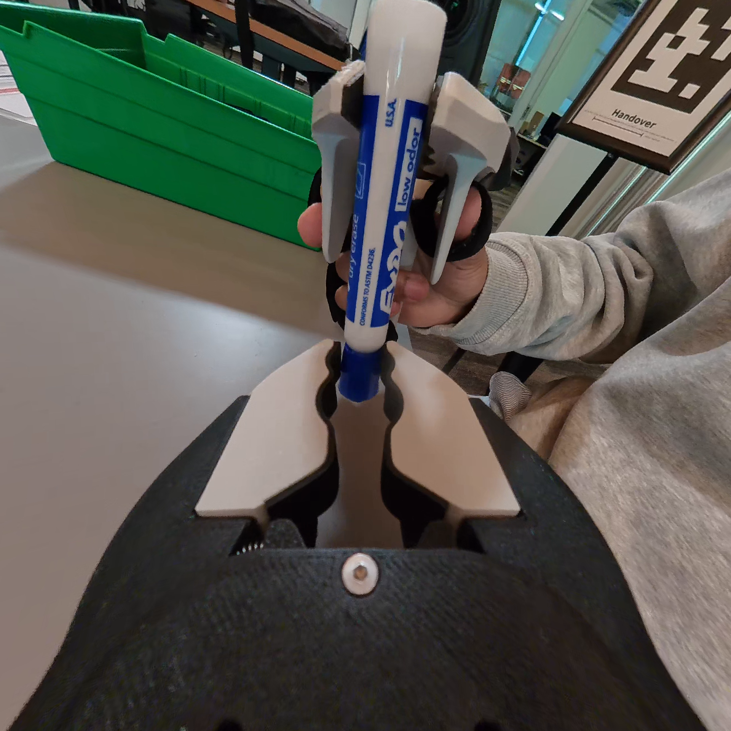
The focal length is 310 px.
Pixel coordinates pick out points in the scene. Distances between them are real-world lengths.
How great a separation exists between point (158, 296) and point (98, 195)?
151 mm

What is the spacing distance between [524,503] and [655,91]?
0.88 metres

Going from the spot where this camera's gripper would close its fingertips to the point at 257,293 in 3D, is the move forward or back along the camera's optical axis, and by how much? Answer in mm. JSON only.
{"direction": "forward", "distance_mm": 122}

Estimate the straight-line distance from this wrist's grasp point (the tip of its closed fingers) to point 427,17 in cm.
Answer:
10.3

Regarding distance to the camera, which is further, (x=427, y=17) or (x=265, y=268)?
(x=265, y=268)

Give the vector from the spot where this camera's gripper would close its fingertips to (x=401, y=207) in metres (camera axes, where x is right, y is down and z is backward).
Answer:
(0.012, -0.039, 0.051)

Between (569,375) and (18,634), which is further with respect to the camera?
(569,375)

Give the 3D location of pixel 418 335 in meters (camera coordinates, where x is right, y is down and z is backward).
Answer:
(0.263, -0.149, -1.531)

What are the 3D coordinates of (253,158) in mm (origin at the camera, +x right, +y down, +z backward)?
(-102, -188, -279)

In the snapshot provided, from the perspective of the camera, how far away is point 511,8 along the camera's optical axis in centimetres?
424.9

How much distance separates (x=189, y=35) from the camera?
242.6cm

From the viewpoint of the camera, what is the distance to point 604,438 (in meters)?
0.24

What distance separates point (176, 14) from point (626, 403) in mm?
3756

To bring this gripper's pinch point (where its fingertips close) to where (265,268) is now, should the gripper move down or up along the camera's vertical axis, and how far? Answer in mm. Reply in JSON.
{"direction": "up", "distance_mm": 83}

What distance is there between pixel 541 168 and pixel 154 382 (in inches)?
125.83

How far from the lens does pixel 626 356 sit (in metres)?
0.28

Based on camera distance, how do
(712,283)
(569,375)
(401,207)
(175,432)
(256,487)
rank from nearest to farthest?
(256,487)
(401,207)
(175,432)
(712,283)
(569,375)

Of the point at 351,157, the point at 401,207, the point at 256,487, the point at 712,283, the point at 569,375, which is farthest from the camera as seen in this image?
the point at 569,375

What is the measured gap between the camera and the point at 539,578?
53mm

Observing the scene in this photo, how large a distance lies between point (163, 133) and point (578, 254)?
0.39m

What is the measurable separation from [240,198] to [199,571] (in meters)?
0.34

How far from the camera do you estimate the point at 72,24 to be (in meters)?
0.29

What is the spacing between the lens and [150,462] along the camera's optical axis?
154 millimetres

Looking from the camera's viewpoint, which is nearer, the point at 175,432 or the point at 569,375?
the point at 175,432

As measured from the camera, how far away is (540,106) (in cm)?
390.4

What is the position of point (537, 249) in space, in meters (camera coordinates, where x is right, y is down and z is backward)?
(0.145, -0.097, -0.258)

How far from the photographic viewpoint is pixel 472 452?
7.6cm
